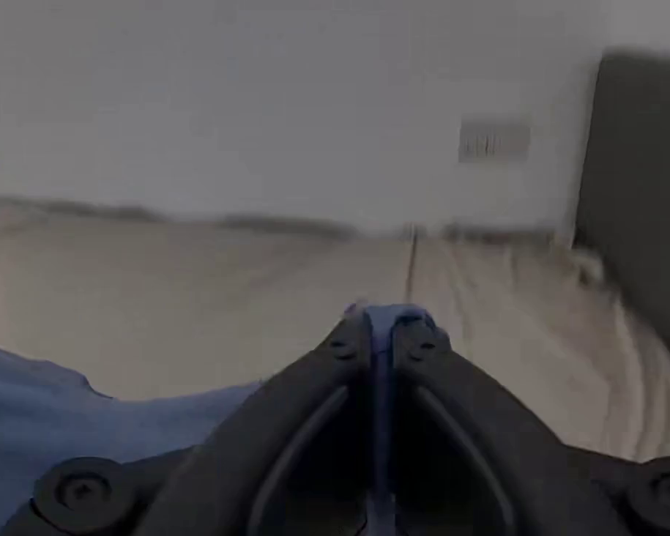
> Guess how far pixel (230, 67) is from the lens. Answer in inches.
Roughly 33.7 in.
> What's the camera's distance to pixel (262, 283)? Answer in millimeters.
Around 845 mm.
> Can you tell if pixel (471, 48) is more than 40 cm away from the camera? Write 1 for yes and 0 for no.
1
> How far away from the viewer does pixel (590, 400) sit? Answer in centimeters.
Roughly 53.6 cm from the viewpoint.
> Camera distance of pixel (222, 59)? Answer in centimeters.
Around 84.7 cm.
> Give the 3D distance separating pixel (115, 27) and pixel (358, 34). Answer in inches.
Best guess: 23.9 in.
